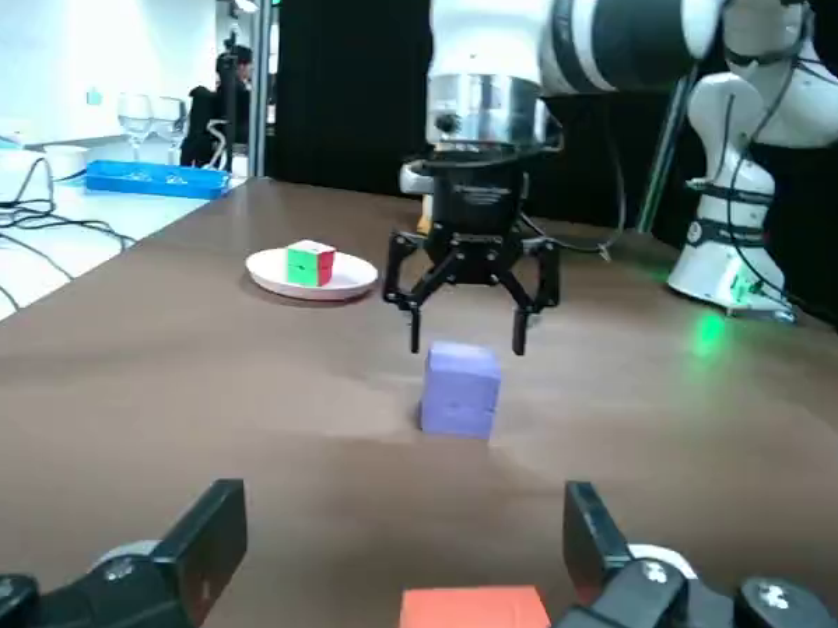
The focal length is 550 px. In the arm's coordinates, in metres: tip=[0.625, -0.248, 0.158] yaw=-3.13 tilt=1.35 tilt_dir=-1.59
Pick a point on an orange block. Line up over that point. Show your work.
Orange block: at (481, 613)
Spot straight below the gripper: below the picture
Gap right in the picture ≈ 0.041 m
Gap up in the picture ≈ 0.045 m
Picture right, in the arm's axes = (cos(yaw), sin(yaw)) = (cos(-3.13), sin(-3.13)) = (-1.000, -0.012)
Picture up, in the arm's axes = (-sin(yaw), cos(yaw)) = (0.012, -1.000)
Move = gap right × picture right + gap up × picture up = 0.041 × (-1.000, -0.012) + 0.045 × (0.012, -1.000) = (-0.040, -0.045) m
New position = tip + move = (0.625, -0.248) + (-0.040, -0.045) = (0.585, -0.293) m
Length of the move = √((-0.040)² + (-0.045)²) = 0.060 m
Lined up before the move (within 0.02 m)? 0.060 ≥ 0.02, so no
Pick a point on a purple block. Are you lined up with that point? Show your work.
Purple block: at (463, 375)
Spot straight below the gripper: below the picture
Gap right in the picture ≈ 0.039 m
Gap up in the picture ≈ 0.271 m
Picture right, in the arm's axes = (cos(yaw), sin(yaw)) = (cos(-3.13), sin(-3.13)) = (-1.000, -0.012)
Picture up, in the arm's axes = (-sin(yaw), cos(yaw)) = (0.012, -1.000)
Move = gap right × picture right + gap up × picture up = 0.039 × (-1.000, -0.012) + 0.271 × (0.012, -1.000) = (-0.036, -0.271) m
New position = tip + move = (0.625, -0.248) + (-0.036, -0.271) = (0.589, -0.519) m
Length of the move = √((-0.036)² + (-0.271)²) = 0.273 m
Lined up (within 0.02 m)? 0.273 ≥ 0.02, so no
